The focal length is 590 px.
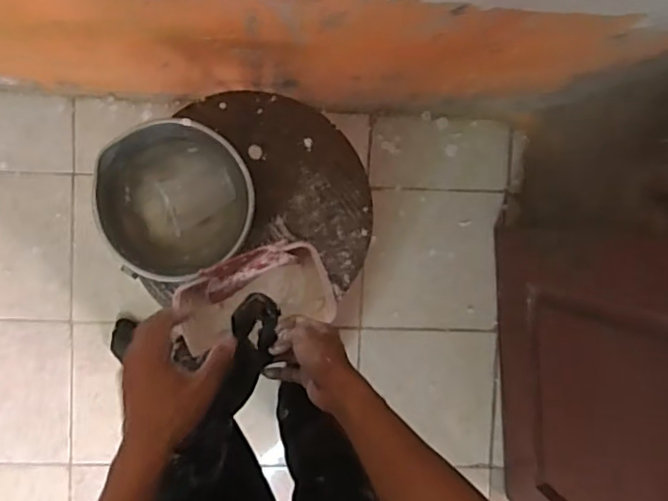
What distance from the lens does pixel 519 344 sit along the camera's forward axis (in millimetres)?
1220

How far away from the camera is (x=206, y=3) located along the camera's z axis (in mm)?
649

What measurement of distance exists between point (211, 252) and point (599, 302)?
1.953ft

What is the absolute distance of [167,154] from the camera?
2.428 ft

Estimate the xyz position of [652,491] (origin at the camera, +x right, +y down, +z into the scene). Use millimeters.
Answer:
(439, 334, 841)

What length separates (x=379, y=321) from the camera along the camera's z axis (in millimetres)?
1258

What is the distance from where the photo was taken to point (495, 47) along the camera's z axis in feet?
2.605

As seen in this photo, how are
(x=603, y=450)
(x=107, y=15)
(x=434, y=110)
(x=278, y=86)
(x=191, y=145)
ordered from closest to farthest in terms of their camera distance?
1. (x=107, y=15)
2. (x=191, y=145)
3. (x=603, y=450)
4. (x=278, y=86)
5. (x=434, y=110)

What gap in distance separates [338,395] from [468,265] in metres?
0.798

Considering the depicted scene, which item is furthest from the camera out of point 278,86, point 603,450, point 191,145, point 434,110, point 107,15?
point 434,110

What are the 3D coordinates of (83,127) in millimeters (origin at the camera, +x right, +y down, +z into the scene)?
(-507, -250, 1155)

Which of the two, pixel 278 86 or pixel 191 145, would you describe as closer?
pixel 191 145

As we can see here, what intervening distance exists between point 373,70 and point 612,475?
72.3 centimetres

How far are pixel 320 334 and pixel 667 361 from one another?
0.488m

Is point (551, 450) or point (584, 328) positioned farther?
point (551, 450)

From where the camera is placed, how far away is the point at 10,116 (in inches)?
45.07

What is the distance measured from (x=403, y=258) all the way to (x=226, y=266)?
65.1 cm

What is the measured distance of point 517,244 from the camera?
122.5cm

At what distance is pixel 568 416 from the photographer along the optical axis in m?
1.041

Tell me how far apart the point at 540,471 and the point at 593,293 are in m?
0.423

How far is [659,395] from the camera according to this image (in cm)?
80.2

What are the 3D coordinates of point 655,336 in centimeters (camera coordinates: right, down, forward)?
(42.5, 11.3, 80.5)

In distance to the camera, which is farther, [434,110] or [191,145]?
[434,110]
